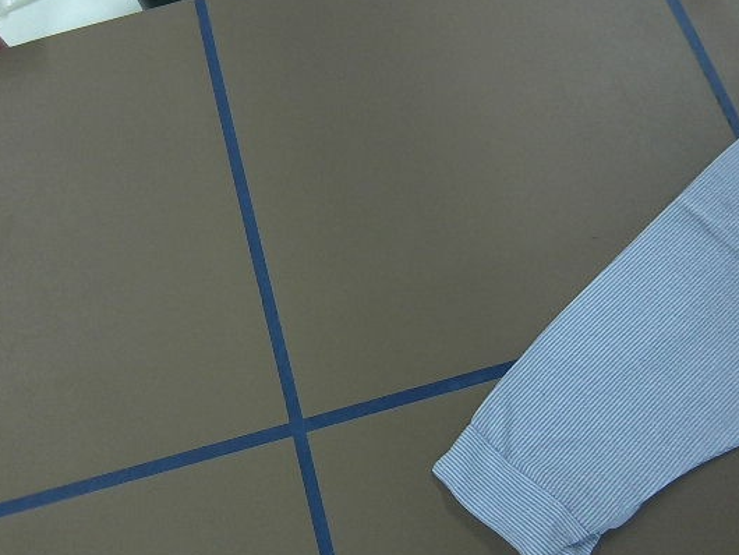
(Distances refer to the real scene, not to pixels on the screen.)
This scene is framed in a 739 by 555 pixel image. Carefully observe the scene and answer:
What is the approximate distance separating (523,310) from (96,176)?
0.366 metres

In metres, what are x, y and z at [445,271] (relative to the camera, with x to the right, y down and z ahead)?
(0.059, -0.005, 0.503)

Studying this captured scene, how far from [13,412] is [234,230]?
21.6cm

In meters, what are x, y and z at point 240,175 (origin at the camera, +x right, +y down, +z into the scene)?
(-0.107, -0.085, 0.539)

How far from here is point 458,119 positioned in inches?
21.42

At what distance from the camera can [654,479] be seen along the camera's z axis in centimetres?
44.4

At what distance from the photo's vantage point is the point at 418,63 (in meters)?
0.563

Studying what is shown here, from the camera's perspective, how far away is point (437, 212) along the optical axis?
0.519 meters

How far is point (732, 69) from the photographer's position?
545 mm

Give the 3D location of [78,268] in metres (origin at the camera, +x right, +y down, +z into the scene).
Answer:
(-0.233, -0.007, 0.521)

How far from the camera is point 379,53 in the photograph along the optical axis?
22.37 inches

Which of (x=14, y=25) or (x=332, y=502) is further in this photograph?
(x=14, y=25)

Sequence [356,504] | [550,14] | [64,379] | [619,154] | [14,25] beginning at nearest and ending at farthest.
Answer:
[356,504]
[64,379]
[619,154]
[550,14]
[14,25]

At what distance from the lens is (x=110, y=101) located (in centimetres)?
56.9

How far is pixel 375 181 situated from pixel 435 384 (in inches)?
6.73

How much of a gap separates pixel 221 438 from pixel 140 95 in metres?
0.306

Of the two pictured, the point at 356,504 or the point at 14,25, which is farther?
the point at 14,25

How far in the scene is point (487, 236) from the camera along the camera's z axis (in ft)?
1.673

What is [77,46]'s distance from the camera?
589 millimetres

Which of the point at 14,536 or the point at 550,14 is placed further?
the point at 550,14

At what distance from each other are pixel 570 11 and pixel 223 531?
51.0 centimetres

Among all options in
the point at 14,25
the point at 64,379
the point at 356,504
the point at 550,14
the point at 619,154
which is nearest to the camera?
the point at 356,504

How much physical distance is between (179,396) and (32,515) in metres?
0.132
